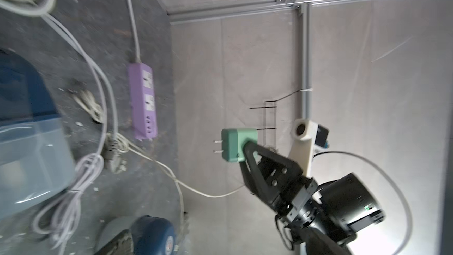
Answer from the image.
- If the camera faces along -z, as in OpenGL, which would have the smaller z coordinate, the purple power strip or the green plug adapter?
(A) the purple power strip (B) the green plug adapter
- (A) the purple power strip
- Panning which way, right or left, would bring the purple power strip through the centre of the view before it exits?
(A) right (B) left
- (B) left
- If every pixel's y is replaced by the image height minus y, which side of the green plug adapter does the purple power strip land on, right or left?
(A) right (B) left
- (B) left
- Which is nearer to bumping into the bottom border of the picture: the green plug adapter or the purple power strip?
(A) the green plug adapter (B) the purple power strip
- (A) the green plug adapter
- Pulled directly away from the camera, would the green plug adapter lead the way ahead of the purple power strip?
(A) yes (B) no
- (B) no
